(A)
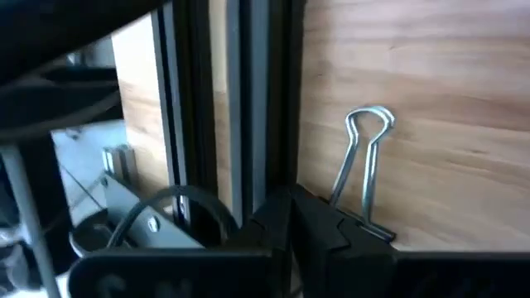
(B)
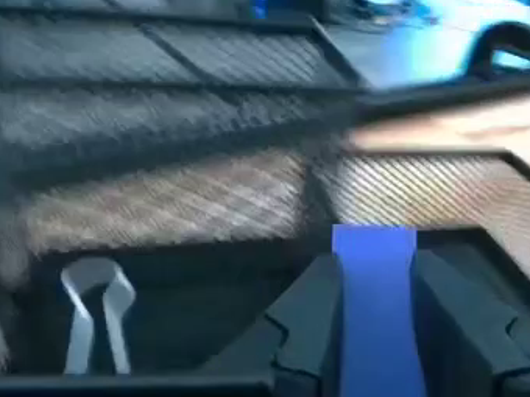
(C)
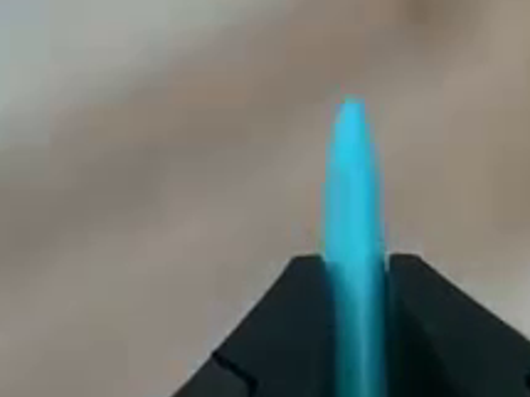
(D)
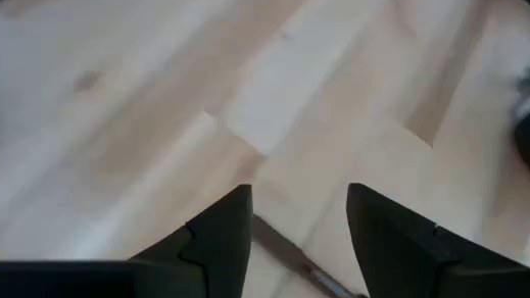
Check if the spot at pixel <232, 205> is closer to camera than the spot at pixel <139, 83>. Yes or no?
Yes.
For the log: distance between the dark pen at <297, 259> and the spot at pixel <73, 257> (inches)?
4.1 in.
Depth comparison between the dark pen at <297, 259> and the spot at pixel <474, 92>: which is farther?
The spot at pixel <474, 92>.
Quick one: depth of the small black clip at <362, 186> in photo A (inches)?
3.5 in.
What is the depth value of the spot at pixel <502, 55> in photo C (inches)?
6.2 in.
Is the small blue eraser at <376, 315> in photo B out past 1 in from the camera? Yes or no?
Yes.
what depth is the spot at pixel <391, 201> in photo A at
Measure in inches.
3.3 in.
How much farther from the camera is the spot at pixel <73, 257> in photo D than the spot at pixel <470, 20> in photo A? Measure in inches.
3.4 in.
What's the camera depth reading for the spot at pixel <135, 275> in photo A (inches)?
1.4 in.
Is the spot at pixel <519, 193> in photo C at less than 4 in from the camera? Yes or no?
No.
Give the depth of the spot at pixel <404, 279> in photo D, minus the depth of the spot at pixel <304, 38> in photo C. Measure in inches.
-3.7 in.
